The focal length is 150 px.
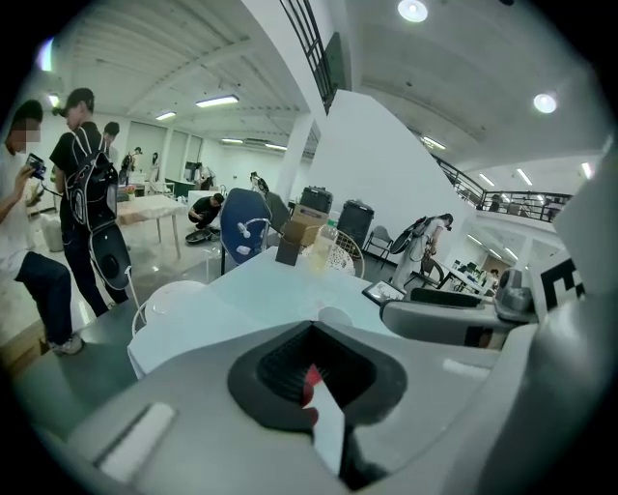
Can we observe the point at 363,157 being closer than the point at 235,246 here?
No

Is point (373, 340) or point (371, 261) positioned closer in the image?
point (373, 340)

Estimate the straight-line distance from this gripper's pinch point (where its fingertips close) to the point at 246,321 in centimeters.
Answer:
24.7

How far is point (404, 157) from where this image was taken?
246.9 cm

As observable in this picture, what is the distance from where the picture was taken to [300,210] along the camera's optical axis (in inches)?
96.49

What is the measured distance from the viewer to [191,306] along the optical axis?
0.827 feet

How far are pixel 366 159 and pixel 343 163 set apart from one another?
0.500m

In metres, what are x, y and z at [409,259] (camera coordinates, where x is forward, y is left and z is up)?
(1.928, -1.471, -0.146)

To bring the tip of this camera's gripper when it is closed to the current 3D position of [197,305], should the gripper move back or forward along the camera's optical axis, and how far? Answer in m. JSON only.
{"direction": "forward", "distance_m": 0.153}

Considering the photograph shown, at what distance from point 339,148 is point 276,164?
2335 mm

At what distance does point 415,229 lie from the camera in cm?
182.6

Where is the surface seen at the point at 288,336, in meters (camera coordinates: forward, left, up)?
(0.080, 0.014, -0.053)

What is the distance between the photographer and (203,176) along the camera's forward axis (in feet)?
11.214

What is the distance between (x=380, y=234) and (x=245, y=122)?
15.044 ft

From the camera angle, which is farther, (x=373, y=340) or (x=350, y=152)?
(x=350, y=152)

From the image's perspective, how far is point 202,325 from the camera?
0.230 metres

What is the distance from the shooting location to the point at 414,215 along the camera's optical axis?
9.014 ft

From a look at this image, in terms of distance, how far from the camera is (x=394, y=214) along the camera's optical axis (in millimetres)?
2832

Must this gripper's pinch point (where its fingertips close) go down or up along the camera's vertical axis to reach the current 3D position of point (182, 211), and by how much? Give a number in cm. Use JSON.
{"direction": "up", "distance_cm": 52.9}

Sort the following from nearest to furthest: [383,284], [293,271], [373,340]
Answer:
[373,340], [293,271], [383,284]

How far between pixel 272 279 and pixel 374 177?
3140 mm

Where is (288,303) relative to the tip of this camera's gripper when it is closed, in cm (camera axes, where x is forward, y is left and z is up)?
(26.5, 6.9, -9.0)

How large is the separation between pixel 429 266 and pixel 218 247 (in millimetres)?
3474

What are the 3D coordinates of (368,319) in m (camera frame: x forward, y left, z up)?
(0.399, -0.173, -0.211)

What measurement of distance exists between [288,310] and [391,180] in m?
3.320

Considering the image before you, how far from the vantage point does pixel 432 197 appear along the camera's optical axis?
8.405 feet

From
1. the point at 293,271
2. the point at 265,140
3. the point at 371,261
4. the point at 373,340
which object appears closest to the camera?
the point at 373,340
